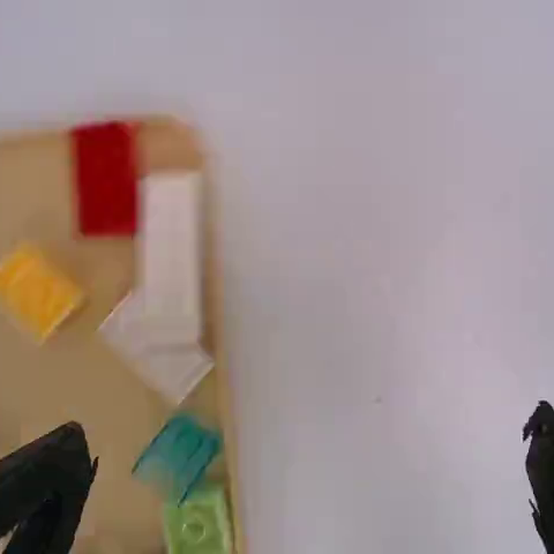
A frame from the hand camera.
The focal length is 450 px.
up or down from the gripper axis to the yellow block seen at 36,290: down
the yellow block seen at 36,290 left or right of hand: left
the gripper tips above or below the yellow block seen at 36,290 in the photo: below
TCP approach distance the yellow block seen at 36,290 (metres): 0.155
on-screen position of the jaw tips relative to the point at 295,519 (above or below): above
